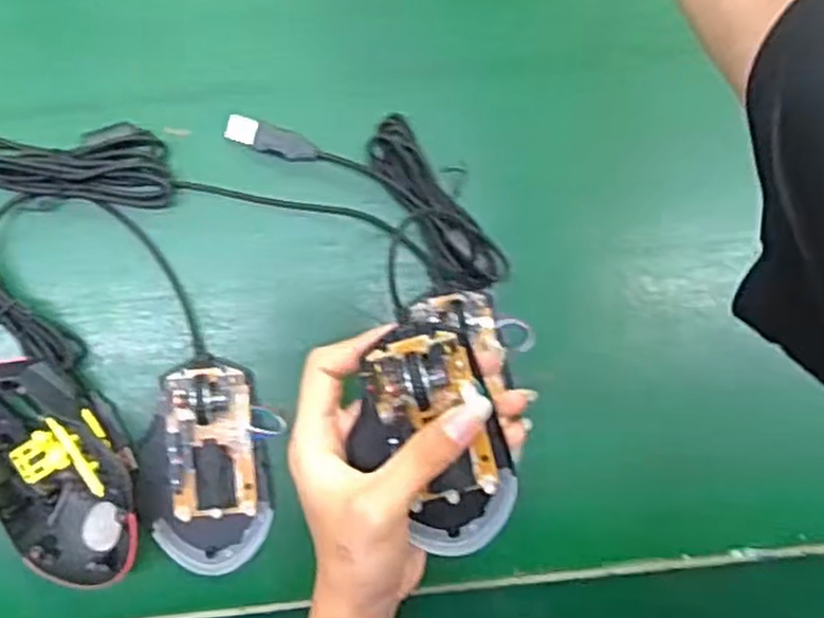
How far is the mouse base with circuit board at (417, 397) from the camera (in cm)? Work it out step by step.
Edges: (395, 327), (467, 557)
Real span ≈ 11.1 cm
Apparent span = √((467 − 395)² + (557 − 327)²) = 241 px
Focal length ≈ 760 px
Distance from the camera = focal length × real span / apparent span = 760 × 11.1 / 241 = 35.0 cm
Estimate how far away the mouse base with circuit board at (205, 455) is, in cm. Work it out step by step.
Edges: (201, 359), (210, 577)
Real span ≈ 11.7 cm
Apparent span = √((210 − 201)² + (577 − 359)²) = 218 px
Distance from the camera = focal length × real span / apparent span = 760 × 11.7 / 218 = 40.8 cm
